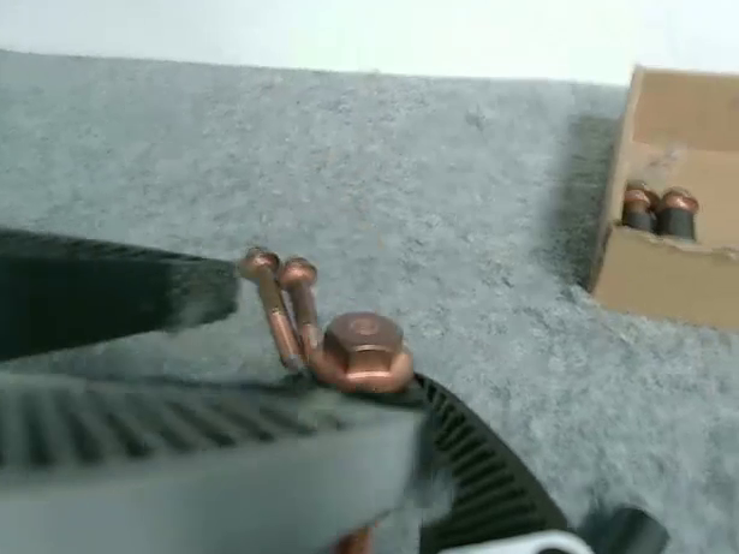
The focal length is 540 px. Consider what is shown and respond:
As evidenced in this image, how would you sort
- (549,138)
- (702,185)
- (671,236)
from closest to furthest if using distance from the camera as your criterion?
(671,236) < (702,185) < (549,138)

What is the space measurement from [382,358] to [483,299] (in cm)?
17.2

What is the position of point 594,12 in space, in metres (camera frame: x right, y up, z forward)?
(0.164, 0.194, 0.392)

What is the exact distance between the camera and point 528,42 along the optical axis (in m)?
0.419

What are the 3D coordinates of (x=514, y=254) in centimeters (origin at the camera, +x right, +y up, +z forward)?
(8.0, 1.3, 29.5)

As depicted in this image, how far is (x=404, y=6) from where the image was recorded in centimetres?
42.9

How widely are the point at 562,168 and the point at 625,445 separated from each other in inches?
8.10

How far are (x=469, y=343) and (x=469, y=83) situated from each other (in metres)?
0.301

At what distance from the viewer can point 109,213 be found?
1.162 ft

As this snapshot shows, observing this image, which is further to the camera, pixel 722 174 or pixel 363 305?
pixel 722 174

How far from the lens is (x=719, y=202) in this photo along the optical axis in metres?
0.315

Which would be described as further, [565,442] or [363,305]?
[363,305]

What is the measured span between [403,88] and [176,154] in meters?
0.199

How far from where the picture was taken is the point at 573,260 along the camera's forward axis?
288 mm

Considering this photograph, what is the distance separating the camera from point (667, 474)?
19.6cm

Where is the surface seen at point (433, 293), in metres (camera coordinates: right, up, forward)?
(0.033, -0.009, 0.277)

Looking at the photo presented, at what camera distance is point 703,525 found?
0.594 ft

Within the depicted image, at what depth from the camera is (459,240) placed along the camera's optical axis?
1.013ft

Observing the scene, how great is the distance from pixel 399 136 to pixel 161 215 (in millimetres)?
179

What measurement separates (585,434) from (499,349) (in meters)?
0.052

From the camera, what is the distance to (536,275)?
28.1cm

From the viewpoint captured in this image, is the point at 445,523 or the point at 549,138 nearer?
the point at 445,523

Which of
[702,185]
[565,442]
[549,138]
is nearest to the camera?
[565,442]
